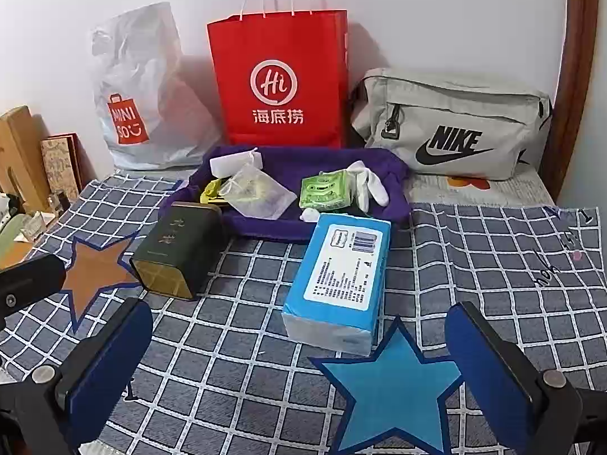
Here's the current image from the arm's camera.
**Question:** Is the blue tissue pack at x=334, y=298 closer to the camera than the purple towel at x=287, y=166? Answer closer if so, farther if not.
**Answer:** closer

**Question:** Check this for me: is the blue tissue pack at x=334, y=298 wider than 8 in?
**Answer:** No

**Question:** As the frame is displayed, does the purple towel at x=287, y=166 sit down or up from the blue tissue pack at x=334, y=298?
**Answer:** up

